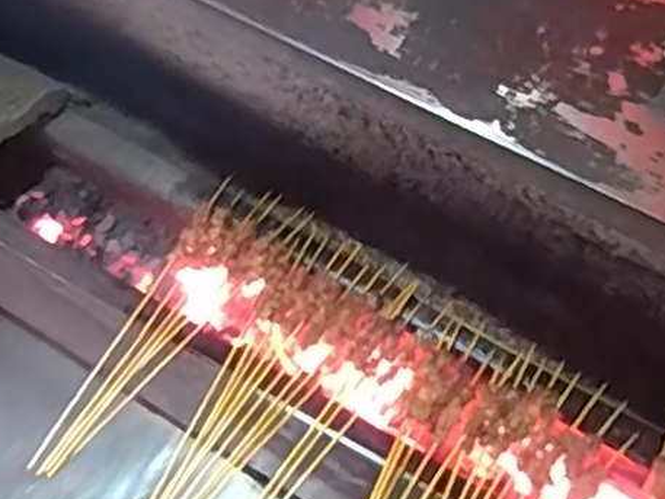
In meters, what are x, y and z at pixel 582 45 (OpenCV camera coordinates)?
(0.195, -0.160, 0.639)

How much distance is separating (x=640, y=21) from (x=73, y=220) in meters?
0.579

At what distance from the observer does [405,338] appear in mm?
723

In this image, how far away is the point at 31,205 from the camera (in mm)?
868

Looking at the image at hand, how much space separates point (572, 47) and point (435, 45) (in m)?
0.106

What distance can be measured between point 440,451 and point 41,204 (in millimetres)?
478

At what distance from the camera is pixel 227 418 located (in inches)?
27.13

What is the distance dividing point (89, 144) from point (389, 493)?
1.532 ft

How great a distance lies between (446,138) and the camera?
62.3 cm

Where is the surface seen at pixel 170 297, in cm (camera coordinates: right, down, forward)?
(-14.0, 3.8, 74.2)

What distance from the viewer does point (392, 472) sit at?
2.162 ft

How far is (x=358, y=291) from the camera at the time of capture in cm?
75.0

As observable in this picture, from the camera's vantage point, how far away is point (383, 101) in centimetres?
63.8

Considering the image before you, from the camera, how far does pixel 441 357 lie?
712 mm

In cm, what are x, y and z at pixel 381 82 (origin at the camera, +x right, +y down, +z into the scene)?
(3.7, -12.7, 62.3)

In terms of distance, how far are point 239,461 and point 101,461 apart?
243 mm

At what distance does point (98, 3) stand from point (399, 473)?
2.042ft

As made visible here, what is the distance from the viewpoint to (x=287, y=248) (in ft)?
2.533
